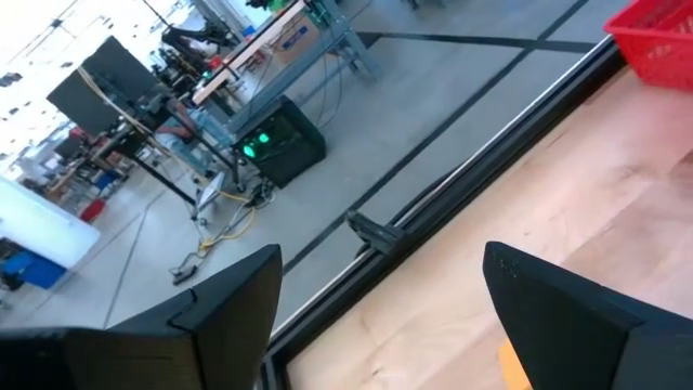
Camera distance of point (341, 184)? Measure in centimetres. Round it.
I'd say 210 cm.

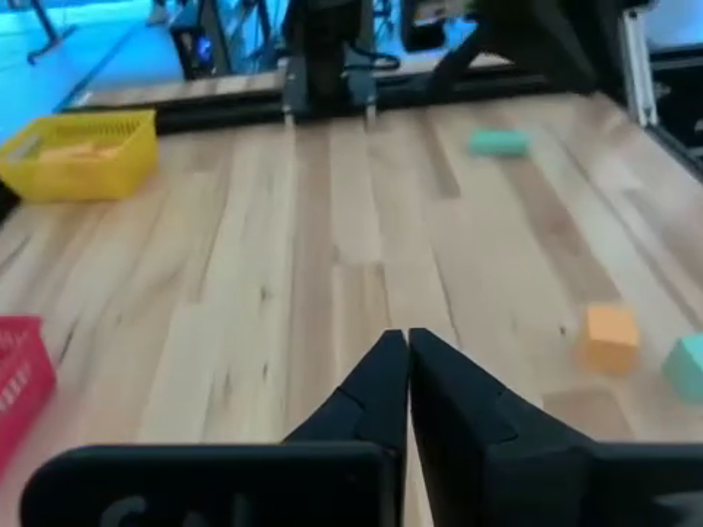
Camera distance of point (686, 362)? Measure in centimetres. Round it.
I'd say 29 cm.

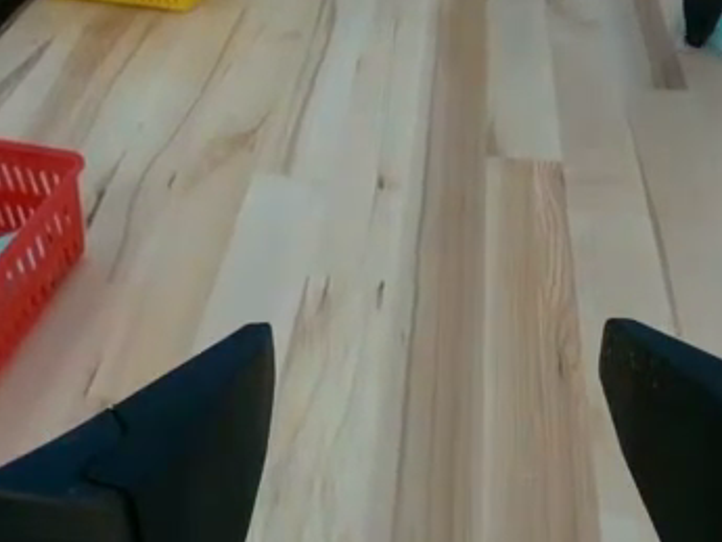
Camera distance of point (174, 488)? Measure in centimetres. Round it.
I'd say 7 cm.

